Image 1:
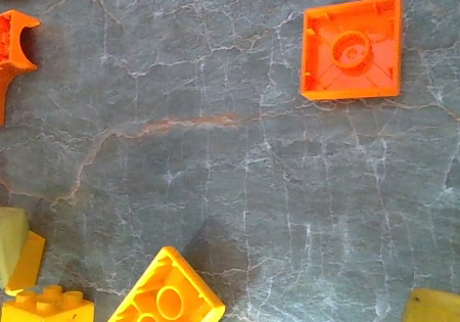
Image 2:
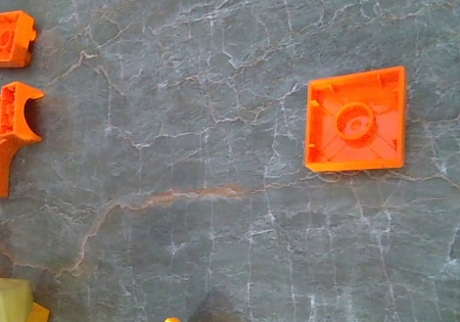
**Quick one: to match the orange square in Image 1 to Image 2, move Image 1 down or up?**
Down

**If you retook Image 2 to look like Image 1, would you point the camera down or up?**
Down

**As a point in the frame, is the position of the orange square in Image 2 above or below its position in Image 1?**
Below

